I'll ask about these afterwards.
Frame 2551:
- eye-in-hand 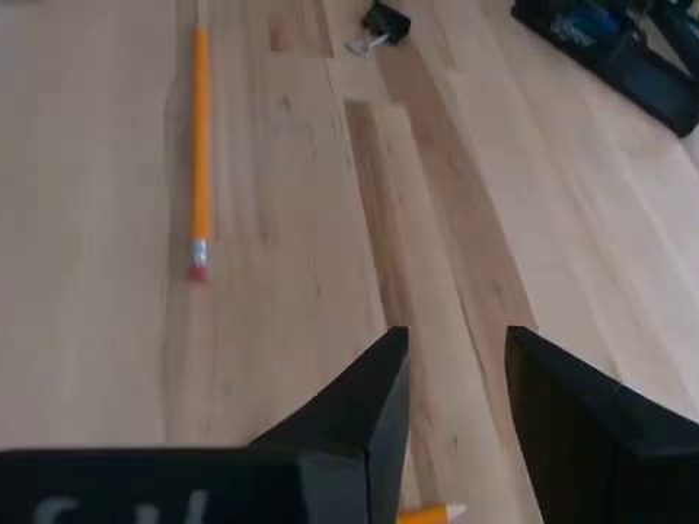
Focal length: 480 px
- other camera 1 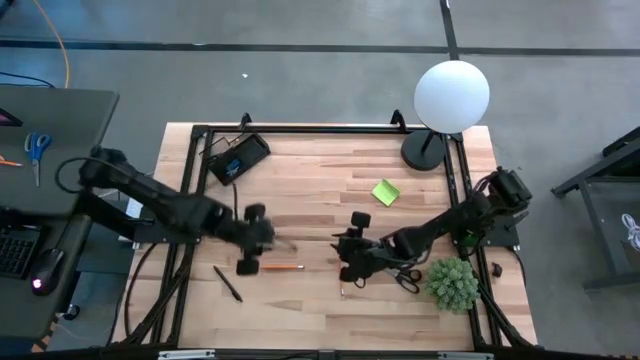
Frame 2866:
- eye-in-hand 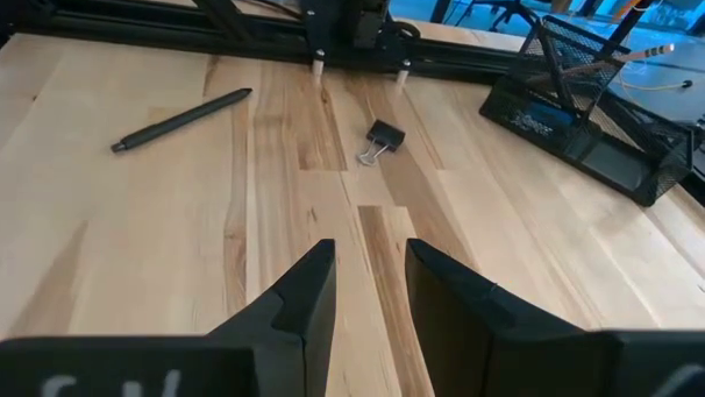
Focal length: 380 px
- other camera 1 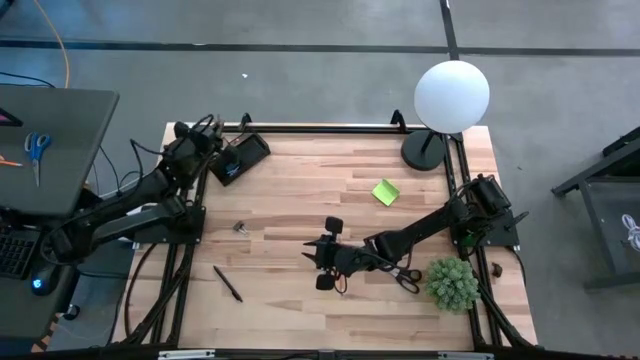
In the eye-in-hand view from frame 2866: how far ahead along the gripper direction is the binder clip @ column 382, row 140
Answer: 26.1 cm
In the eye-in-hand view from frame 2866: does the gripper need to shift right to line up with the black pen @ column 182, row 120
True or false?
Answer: False
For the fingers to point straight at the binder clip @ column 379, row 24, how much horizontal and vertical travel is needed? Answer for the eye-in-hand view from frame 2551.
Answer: 4.2 cm to the left / 9.9 cm up
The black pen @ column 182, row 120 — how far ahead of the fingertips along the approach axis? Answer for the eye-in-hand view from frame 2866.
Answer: 22.8 cm
